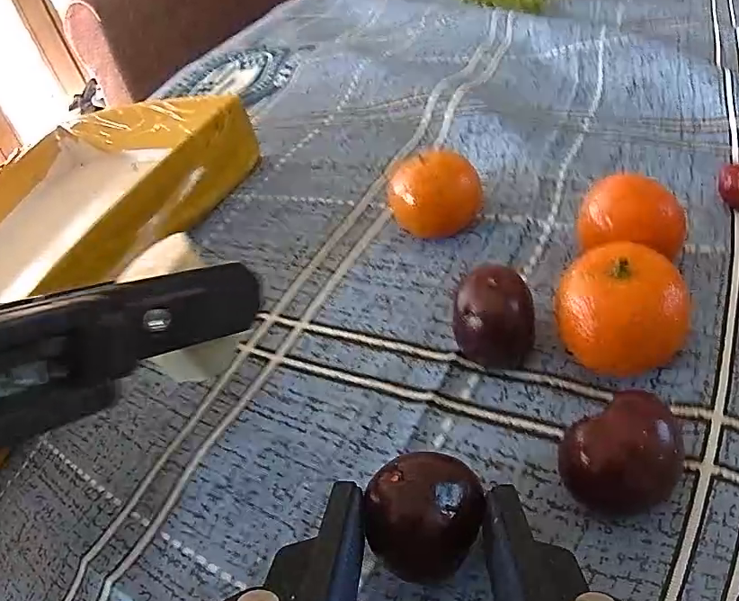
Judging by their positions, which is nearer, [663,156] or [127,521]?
[127,521]

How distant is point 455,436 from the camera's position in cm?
14.4

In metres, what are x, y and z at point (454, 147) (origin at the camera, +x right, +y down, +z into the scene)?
(0.039, -0.072, 0.250)

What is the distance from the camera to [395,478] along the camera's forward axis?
4.33 inches

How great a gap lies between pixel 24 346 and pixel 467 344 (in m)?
0.11

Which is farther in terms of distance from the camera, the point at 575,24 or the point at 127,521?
the point at 575,24

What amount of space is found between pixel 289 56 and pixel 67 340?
0.41m

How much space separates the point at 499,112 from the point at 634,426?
0.615 feet

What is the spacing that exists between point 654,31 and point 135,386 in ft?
1.17

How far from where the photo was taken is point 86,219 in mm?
327

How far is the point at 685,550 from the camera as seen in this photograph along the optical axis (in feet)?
0.33

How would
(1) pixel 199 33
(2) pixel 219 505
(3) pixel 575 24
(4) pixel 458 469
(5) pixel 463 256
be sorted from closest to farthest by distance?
(4) pixel 458 469 → (2) pixel 219 505 → (5) pixel 463 256 → (3) pixel 575 24 → (1) pixel 199 33

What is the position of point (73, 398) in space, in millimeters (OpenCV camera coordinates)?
(-43, 13, 71)

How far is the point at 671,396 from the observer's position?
5.16 inches

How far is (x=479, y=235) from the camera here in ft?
0.67

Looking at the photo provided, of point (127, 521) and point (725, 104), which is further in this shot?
point (725, 104)

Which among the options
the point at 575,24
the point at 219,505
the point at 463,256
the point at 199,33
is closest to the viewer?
the point at 219,505

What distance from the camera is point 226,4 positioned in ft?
4.47

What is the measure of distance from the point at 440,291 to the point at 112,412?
0.13 metres

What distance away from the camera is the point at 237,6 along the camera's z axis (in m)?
1.39

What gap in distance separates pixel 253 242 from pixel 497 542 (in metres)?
0.18

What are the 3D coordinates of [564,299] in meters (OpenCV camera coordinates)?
(0.052, -0.001, 0.141)

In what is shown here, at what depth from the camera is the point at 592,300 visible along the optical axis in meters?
0.13
